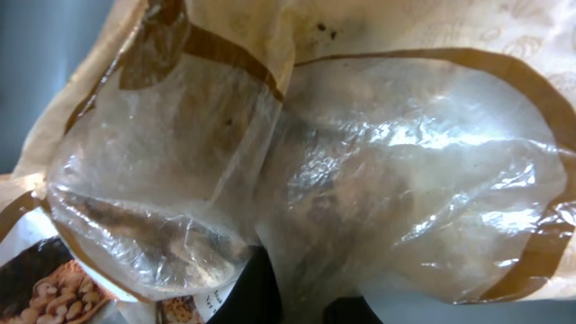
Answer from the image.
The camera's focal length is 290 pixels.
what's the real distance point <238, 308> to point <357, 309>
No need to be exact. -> 1 inch
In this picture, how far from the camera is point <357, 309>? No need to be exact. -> 2 inches
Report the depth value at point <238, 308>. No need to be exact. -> 2 inches
